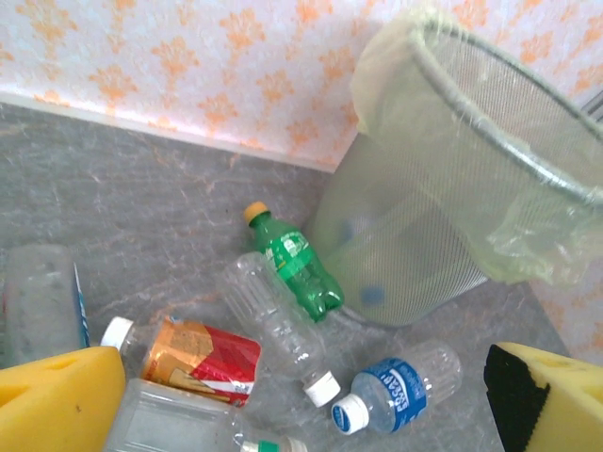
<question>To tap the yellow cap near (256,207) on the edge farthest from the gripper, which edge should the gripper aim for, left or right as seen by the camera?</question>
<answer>left</answer>
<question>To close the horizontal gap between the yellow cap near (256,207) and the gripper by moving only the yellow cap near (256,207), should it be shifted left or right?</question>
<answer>right</answer>
